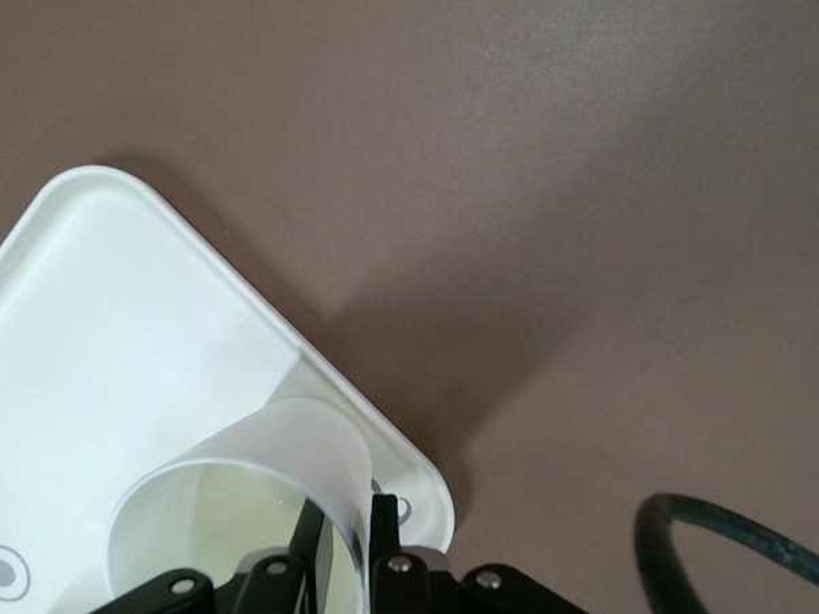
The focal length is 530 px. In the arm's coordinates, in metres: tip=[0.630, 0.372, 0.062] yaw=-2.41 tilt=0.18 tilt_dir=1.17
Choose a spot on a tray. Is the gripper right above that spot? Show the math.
Tray: pixel (82, 315)
Going straight down, the gripper lands at: (374, 460)
Gap right in the picture ≈ -0.129 m
Gap up in the picture ≈ 0.054 m
Picture right, in the arm's axes = (cos(yaw), sin(yaw)) = (cos(-2.41), sin(-2.41)) = (-0.744, -0.668)
Picture up, in the arm's axes = (-sin(yaw), cos(yaw)) = (0.668, -0.744)
Move = gap right · picture right + gap up · picture up = -0.129 · (-0.744, -0.668) + 0.054 · (0.668, -0.744) = (0.132, 0.046) m
Goal = tip + move = (0.630, 0.372) + (0.132, 0.046) = (0.762, 0.418) m
Distance to move = √(0.132² + 0.046²) = 0.140 m
Lined up (within 0.02 m)? 0.140 ≥ 0.02, so no
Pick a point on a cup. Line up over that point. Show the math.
Cup: pixel (252, 458)
Going straight down, the gripper lands at: (374, 460)
Gap right in the picture ≈ -0.023 m
Gap up in the picture ≈ 0.027 m
Picture right, in the arm's axes = (cos(yaw), sin(yaw)) = (cos(-2.41), sin(-2.41)) = (-0.744, -0.668)
Picture up, in the arm's axes = (-sin(yaw), cos(yaw)) = (0.668, -0.744)
Move = gap right · picture right + gap up · picture up = -0.023 · (-0.744, -0.668) + 0.027 · (0.668, -0.744) = (0.035, -0.005) m
Goal = tip + move = (0.630, 0.372) + (0.035, -0.005) = (0.665, 0.367) m
Distance to move = √(0.035² + (-0.005)²) = 0.035 m
Lined up to begin with (within 0.02 m)? 0.035 ≥ 0.02, so no
